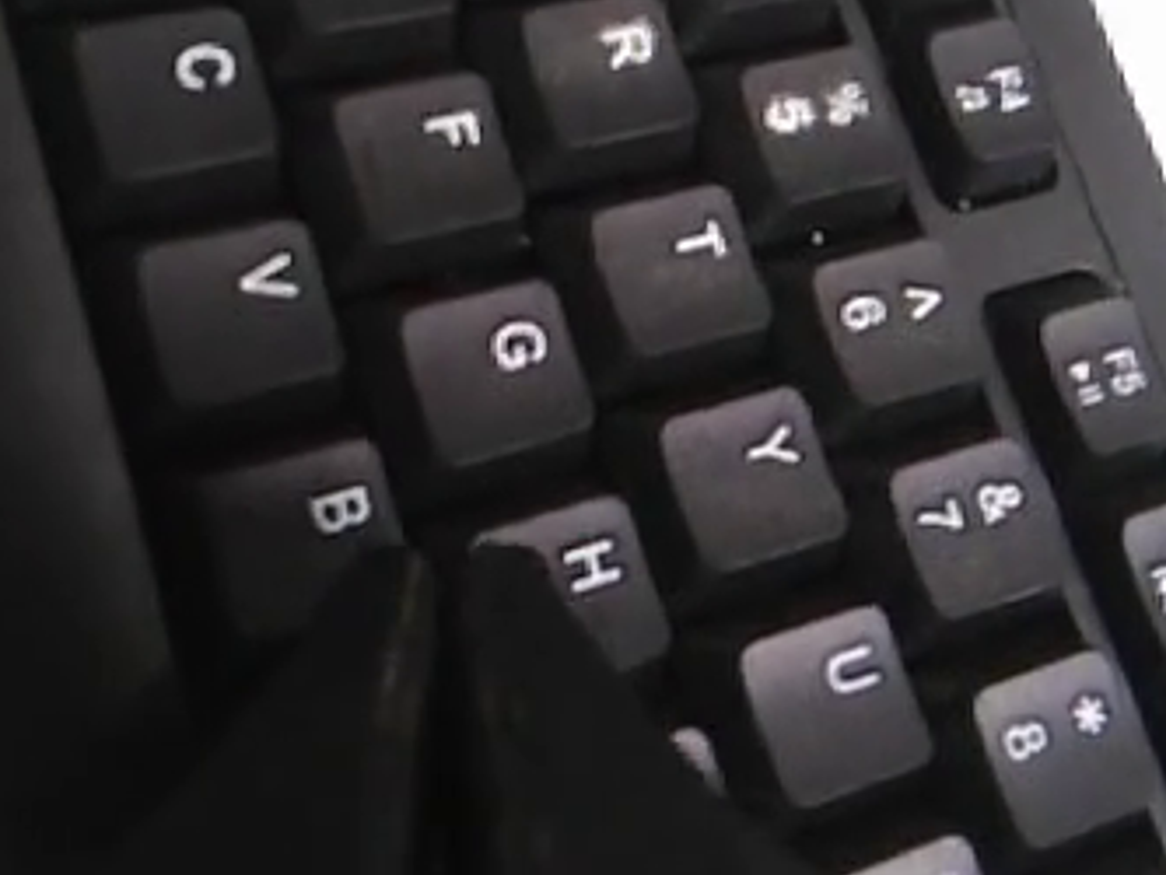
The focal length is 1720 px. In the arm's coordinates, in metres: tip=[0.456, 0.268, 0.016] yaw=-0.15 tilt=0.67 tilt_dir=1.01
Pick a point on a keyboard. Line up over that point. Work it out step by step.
Keyboard: pixel (201, 54)
Going straight down, the gripper lands at: (395, 760)
Offset right in the image ≈ -0.016 m
Offset up in the image ≈ 0.055 m
Image right, in the arm's axes = (cos(yaw), sin(yaw)) = (cos(-0.15), sin(-0.15)) = (0.989, -0.149)
Image up, in the arm's axes = (-sin(yaw), cos(yaw)) = (0.149, 0.989)
Move = offset right × image right + offset up × image up = -0.016 × (0.989, -0.149) + 0.055 × (0.149, 0.989) = (-0.008, 0.057) m
Target = tip + move = (0.456, 0.268) + (-0.008, 0.057) = (0.448, 0.325) m
Length of the move = √((-0.008)² + 0.057²) = 0.058 m
Lined up to begin with (within 0.02 m)? 0.058 ≥ 0.02, so no
